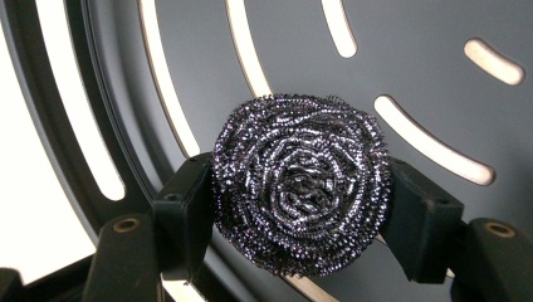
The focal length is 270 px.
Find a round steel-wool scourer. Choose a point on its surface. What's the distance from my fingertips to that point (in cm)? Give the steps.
Where the fingertips would meet: at (287, 166), depth ≈ 11.2 cm
Round steel-wool scourer: at (302, 173), depth ≈ 7.9 cm
Ahead = object depth − fingertip depth = 7.9 − 11.2 = -3.3 cm
Right of the fingertips ≈ 0.2 cm
Down from the fingertips ≈ 0.0 cm
Straight-line distance = √(ahead² + right² + down²) = √((-3.3)² + 0.2² + 0.0²) = 3.3 cm
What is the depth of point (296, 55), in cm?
11.9
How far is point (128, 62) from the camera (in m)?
0.125
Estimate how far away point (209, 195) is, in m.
0.085
